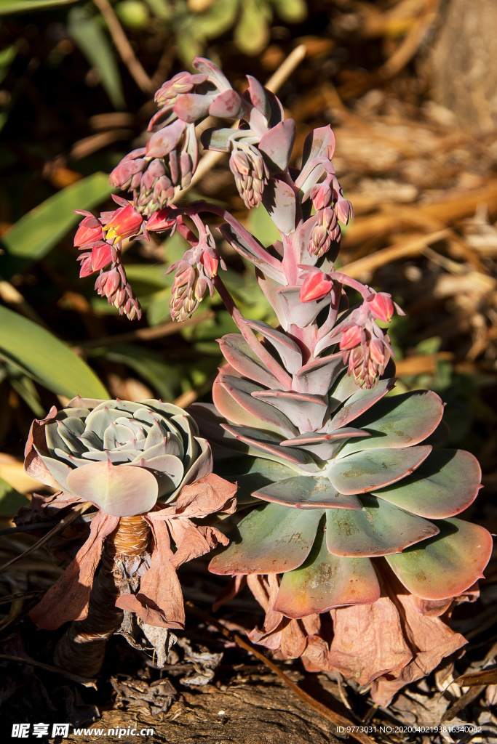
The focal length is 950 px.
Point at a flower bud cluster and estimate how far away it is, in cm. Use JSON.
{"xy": [109, 253], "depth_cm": 45.6}
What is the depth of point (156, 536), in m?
0.50
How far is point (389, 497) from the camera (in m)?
0.52
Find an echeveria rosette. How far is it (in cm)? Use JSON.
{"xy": [344, 508], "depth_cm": 51.3}
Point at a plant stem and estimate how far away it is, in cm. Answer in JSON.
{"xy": [104, 597], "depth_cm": 50.1}
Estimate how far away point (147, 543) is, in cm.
50.4
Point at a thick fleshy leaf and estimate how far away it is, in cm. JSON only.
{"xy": [270, 540], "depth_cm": 51.3}
